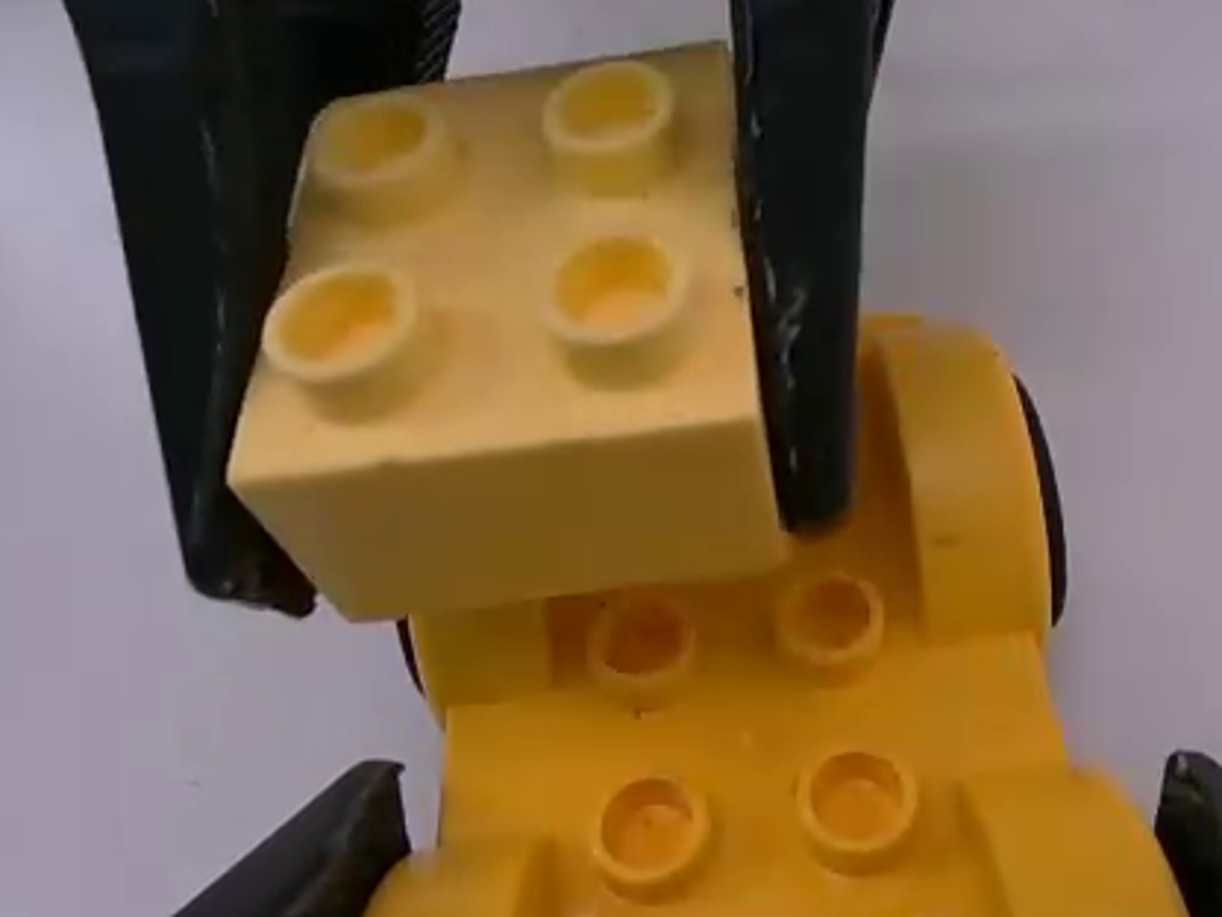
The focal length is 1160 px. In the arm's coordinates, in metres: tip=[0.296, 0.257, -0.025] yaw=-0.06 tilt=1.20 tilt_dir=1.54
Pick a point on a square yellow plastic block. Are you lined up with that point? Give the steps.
Square yellow plastic block: pixel (503, 407)
Where the gripper would land if it went straight down: (793, 827)
Error right in the picture ≈ -0.015 m
Error up in the picture ≈ 0.009 m
Picture right, in the arm's axes = (cos(yaw), sin(yaw)) = (cos(-0.06), sin(-0.06)) = (0.998, -0.060)
Picture up, in the arm's axes = (-sin(yaw), cos(yaw)) = (0.060, 0.998)
Move = error right * picture right + error up * picture up = -0.015 * (0.998, -0.060) + 0.009 * (0.060, 0.998) = (-0.014, 0.010) m
Target = tip + move = (0.296, 0.257) + (-0.014, 0.010) = (0.282, 0.267) m
Distance to move = sqrt((-0.014)^2 + 0.010^2) = 0.017 m
Lined up (within 0.02 m)? 0.017 < 0.02, so yes
